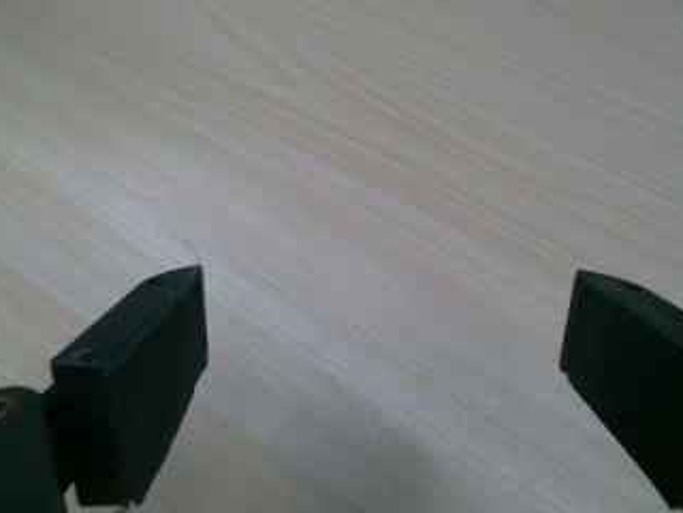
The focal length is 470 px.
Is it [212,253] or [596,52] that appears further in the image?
[596,52]

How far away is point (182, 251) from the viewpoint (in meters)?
0.151

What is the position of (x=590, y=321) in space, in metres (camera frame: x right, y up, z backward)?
(0.044, -0.011, -0.082)

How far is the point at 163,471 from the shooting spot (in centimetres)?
11.6

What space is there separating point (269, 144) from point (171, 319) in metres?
0.119

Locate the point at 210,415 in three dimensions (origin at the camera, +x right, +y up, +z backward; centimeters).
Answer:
(-3.6, -4.3, -12.6)

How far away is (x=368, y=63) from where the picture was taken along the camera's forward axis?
0.225m

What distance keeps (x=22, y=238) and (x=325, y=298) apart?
0.097m

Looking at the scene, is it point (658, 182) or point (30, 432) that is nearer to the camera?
point (30, 432)

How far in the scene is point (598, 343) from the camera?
7.9 centimetres

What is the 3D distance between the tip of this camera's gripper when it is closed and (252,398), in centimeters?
5.0

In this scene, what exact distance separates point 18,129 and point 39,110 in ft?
0.038

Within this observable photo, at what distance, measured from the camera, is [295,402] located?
0.433 ft

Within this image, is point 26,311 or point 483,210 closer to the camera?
point 26,311

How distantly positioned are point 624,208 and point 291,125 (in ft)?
0.491

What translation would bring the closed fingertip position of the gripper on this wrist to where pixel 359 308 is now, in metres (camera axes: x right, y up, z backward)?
(-0.002, -0.011, -0.039)

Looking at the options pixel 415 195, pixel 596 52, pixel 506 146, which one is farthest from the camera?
pixel 596 52

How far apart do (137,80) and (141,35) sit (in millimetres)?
31

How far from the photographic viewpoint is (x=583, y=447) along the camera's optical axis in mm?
140

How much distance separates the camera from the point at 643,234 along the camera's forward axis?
19.8cm

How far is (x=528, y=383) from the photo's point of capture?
14.8 cm

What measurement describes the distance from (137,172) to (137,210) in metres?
0.017

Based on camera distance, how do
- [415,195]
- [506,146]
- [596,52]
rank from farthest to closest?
1. [596,52]
2. [506,146]
3. [415,195]

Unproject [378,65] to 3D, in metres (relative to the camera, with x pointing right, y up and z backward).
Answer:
(0.018, 0.093, -0.226)

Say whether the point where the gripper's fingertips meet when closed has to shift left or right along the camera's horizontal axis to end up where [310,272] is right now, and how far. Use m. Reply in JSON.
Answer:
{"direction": "left", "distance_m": 0.018}

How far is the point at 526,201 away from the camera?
0.194 metres

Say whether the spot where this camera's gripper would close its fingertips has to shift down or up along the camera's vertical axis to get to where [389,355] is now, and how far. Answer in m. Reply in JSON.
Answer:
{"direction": "down", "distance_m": 0.024}
